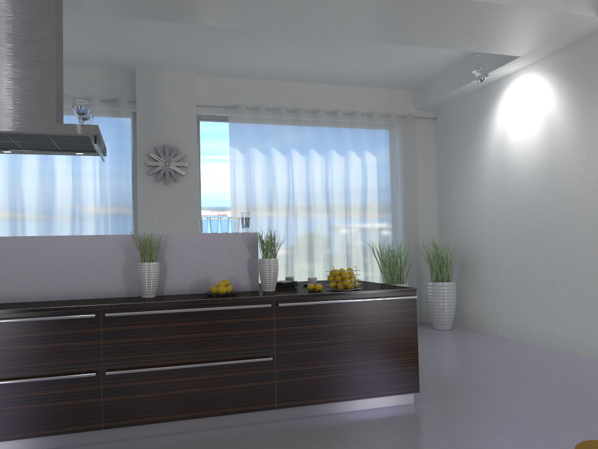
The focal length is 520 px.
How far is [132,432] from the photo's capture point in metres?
3.28

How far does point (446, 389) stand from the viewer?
4204 mm

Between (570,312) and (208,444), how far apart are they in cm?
412

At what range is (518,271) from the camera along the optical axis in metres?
6.17

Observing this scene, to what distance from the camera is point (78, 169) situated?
6.40m

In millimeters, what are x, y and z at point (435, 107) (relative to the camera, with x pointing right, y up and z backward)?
(2035, 1739, -7730)

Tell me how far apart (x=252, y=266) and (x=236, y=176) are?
10.5 feet

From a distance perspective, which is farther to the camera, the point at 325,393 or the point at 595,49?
the point at 595,49

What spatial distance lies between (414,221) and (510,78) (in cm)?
237

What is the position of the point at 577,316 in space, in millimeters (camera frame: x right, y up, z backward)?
(2876, -949, -5342)

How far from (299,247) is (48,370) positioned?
437cm

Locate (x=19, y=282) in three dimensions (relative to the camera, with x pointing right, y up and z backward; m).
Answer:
(-1.89, -0.39, -3.50)

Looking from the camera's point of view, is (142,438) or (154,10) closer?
(142,438)

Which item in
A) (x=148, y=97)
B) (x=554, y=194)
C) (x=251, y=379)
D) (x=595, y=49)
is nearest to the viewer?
(x=251, y=379)

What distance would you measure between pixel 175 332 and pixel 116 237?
869mm

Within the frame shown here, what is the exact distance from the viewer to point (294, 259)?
7.16 meters

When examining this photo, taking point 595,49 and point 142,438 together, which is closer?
point 142,438

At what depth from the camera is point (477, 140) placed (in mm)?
6898

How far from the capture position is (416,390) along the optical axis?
379 cm

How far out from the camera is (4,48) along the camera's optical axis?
3.61 metres

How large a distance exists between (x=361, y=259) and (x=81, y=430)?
4.83 m

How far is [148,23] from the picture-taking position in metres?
5.29

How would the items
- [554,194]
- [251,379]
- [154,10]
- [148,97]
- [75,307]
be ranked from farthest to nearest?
1. [148,97]
2. [554,194]
3. [154,10]
4. [251,379]
5. [75,307]
